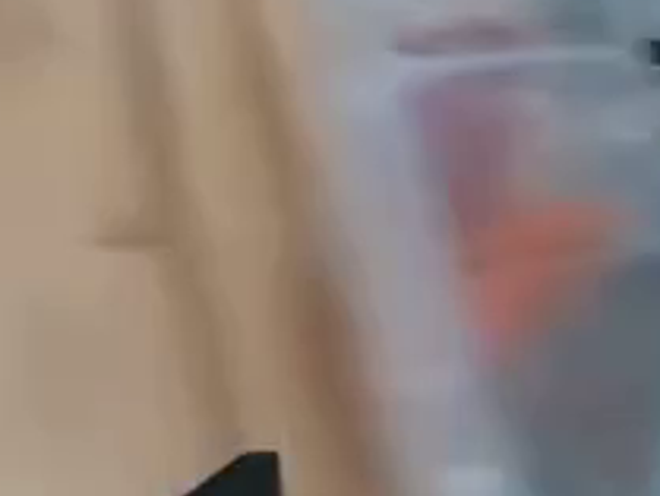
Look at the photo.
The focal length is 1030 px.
Measured from the camera, the point at x=418, y=273 is 24 centimetres away.
Ranking the point at x=74, y=364 and the point at x=547, y=241 by depth, the farther comes out as the point at x=74, y=364.
The point at x=121, y=99 is at a depth of 44 centimetres.
distance from the point at x=121, y=99 to the point at x=418, y=273 is roughly 24 centimetres
